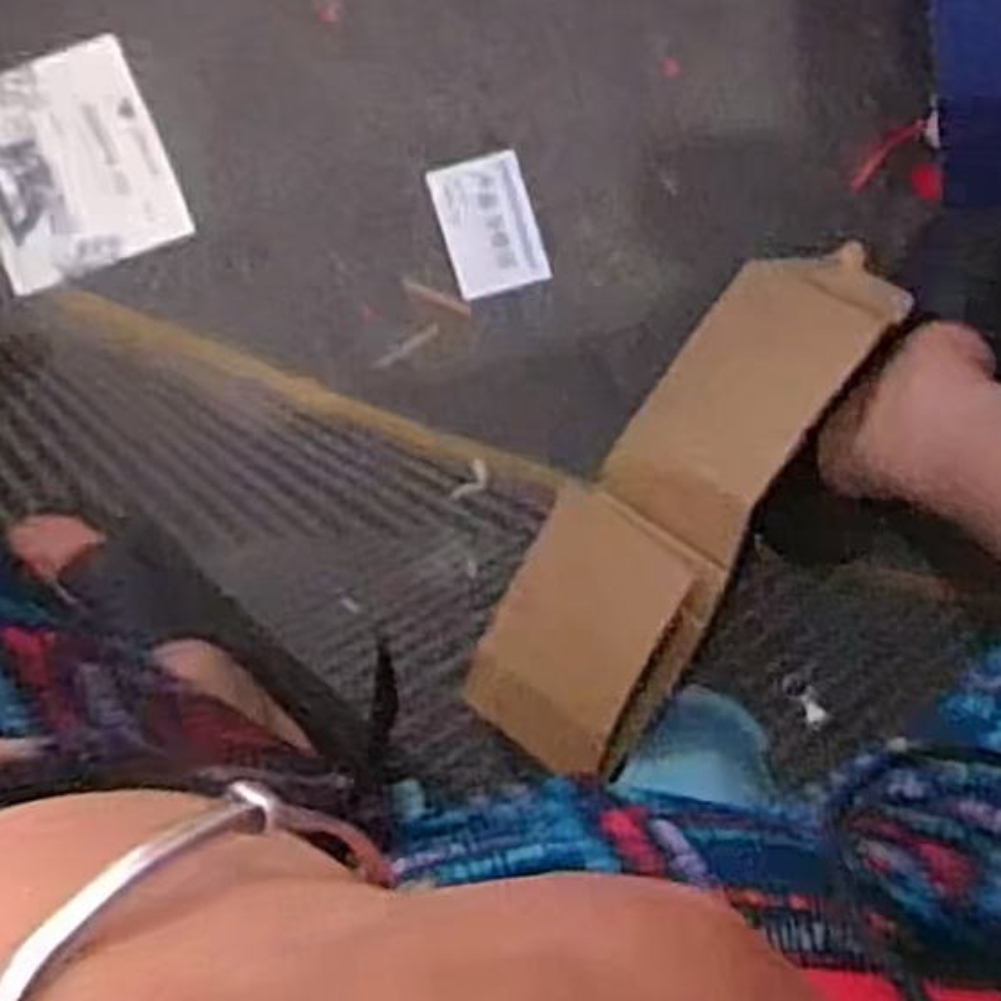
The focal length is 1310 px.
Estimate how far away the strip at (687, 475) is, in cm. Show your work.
Edges: (852, 240), (529, 756)
Actual size: about 33.1 cm
Size in the image = sqrt((852 - 529)^2 + (756 - 240)^2) = 609 px
Depth = focal length * actual size / size in the image = 1310 * 33.1 / 609 = 71.2 cm
